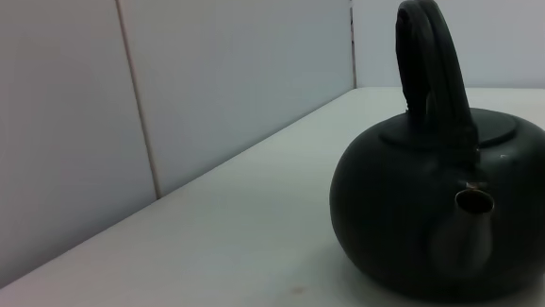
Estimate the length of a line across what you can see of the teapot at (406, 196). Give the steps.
True size: about 11.3 cm
Opposite edges: (344, 250), (502, 113)
Size in the image = sqrt((502 - 344)^2 + (250 - 113)^2) = 209 px
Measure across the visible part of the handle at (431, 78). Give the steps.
True size: about 8.3 cm
Opposite edges: (410, 1), (453, 159)
Size in the image = sqrt((453 - 410)^2 + (159 - 1)^2) = 164 px
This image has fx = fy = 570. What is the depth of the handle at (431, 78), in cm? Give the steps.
Depth = focal length * true size / size in the image = 570 * 8.3 / 164 = 28.8 cm
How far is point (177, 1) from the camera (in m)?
0.488
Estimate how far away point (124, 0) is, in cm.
44.1
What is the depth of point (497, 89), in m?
0.718
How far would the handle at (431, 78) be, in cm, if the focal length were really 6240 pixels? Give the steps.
Depth = focal length * true size / size in the image = 6240 * 8.3 / 164 = 315.8 cm
